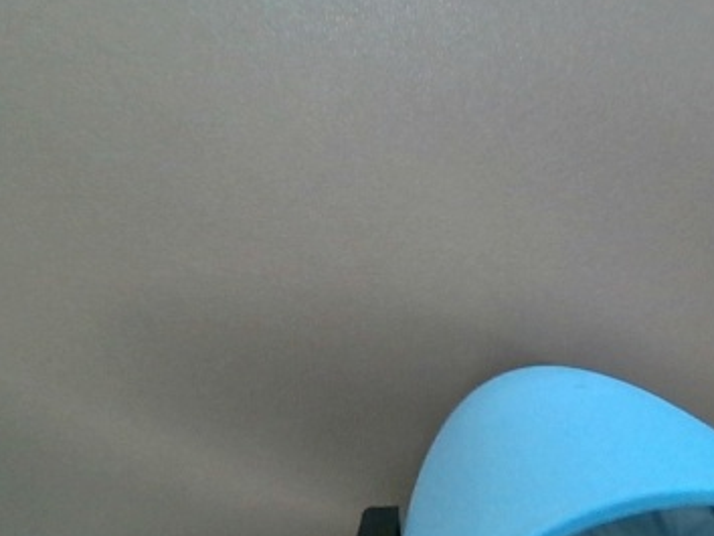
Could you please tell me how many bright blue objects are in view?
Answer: Just one
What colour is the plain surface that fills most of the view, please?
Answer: Greyish brown
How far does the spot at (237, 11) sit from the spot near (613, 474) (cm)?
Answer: 14.3 centimeters
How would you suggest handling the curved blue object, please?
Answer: Please grip it gently and steadily, since its smooth, rounded surface could slip.
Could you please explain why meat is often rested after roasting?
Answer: Resting lets the juices settle back through the meat, so less is lost when it is carved.
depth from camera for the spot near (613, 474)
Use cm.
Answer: 10.7 centimeters
